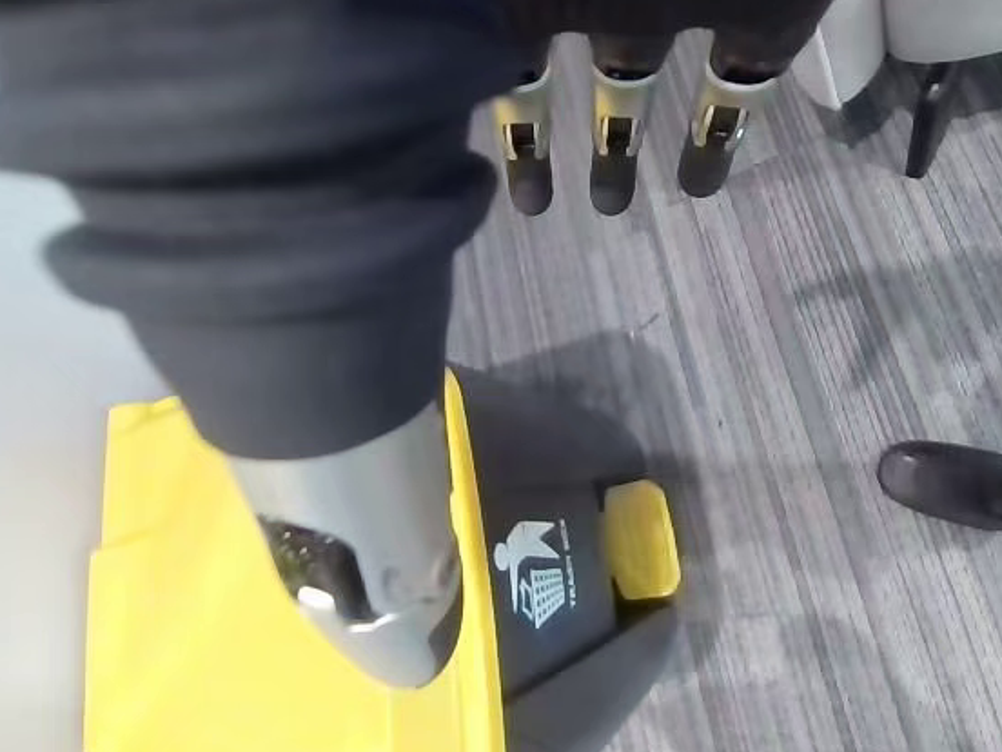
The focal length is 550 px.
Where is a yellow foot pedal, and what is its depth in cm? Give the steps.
Pixel: (639, 527)
Edge pixels: (631, 484), (649, 600)
Span in the image = √((649 − 631)² + (600 − 484)²) = 117 px
True span ≈ 11.7 cm
Distance = focal length × true span ÷ span in the image = 550 × 11.7 ÷ 117 = 55.0 cm
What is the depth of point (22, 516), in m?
0.410
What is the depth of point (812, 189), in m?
0.606
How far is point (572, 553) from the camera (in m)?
0.461
